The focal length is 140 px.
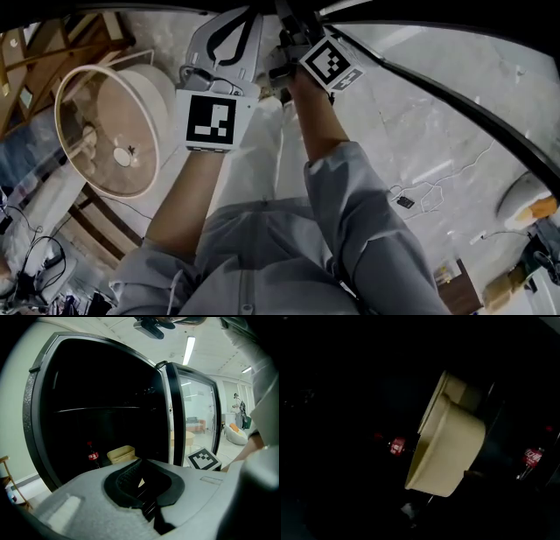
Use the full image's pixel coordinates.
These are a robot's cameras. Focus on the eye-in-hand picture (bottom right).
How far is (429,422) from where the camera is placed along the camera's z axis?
29.2 centimetres

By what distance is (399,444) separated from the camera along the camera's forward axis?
14.85 inches

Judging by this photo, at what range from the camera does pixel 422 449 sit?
0.838 feet

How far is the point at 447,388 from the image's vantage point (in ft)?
0.93

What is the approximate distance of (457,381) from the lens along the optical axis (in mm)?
282

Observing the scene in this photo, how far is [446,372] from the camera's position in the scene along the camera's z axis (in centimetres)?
28.1
